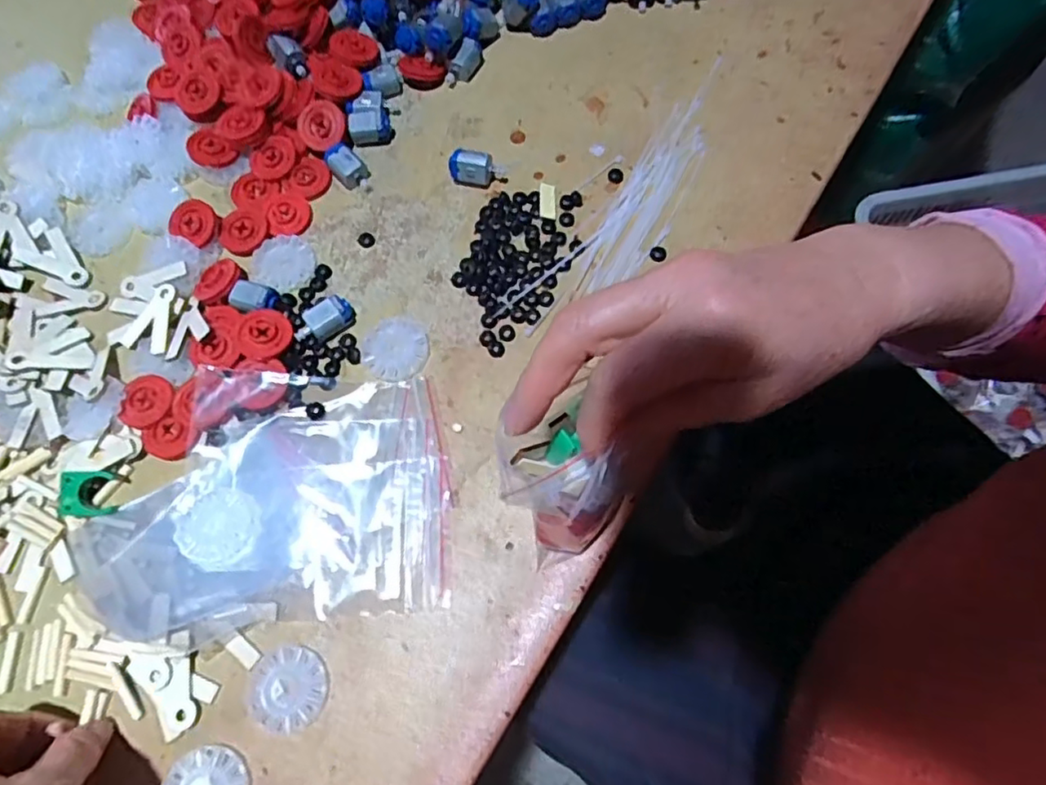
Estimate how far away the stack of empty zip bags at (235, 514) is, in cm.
34.1
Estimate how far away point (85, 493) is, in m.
0.342
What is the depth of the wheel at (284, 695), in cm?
31.0
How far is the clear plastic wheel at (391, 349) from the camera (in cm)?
37.2
